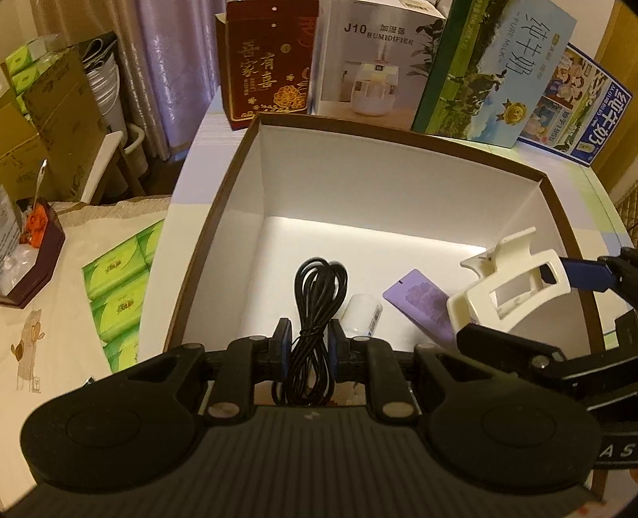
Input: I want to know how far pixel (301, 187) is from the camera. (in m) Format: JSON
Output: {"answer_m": 0.245}
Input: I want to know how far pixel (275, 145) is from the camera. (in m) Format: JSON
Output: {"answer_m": 0.209}
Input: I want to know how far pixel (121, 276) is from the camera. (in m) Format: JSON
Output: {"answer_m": 0.424}
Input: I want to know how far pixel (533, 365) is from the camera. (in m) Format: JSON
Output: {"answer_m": 0.077}
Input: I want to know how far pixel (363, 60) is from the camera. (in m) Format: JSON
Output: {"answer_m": 0.285}
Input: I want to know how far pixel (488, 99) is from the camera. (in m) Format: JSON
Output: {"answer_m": 0.318}
